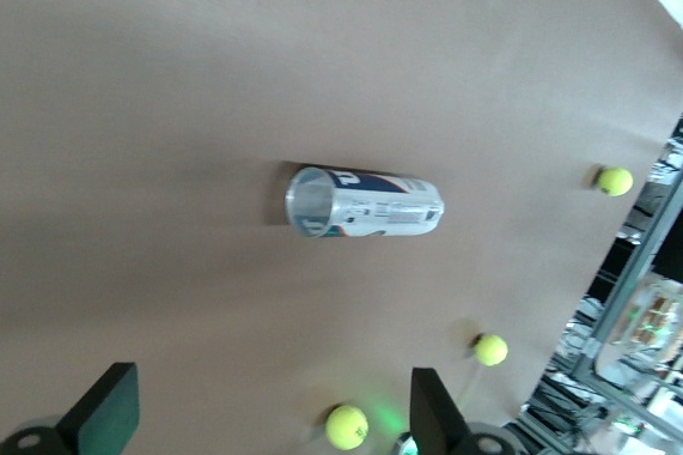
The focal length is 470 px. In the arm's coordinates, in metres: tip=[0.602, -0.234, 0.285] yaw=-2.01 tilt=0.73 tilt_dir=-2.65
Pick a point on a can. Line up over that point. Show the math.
Can: pixel (328, 202)
Going straight down, the gripper lands at: (77, 160)
Gap right in the picture ≈ 0.218 m
Gap up in the picture ≈ -0.089 m
Picture right, in the arm's axes = (cos(yaw), sin(yaw)) = (cos(-2.01), sin(-2.01)) = (-0.425, -0.905)
Picture up, in the arm's axes = (-sin(yaw), cos(yaw)) = (0.905, -0.425)
Move = gap right · picture right + gap up · picture up = 0.218 · (-0.425, -0.905) + (-0.089) · (0.905, -0.425) = (-0.173, -0.159) m
Target = tip + move = (0.602, -0.234) + (-0.173, -0.159) = (0.429, -0.393) m
Length of the move = √((-0.173)² + (-0.159)²) = 0.235 m
Lined up already (within 0.02 m)? 0.235 ≥ 0.02, so no
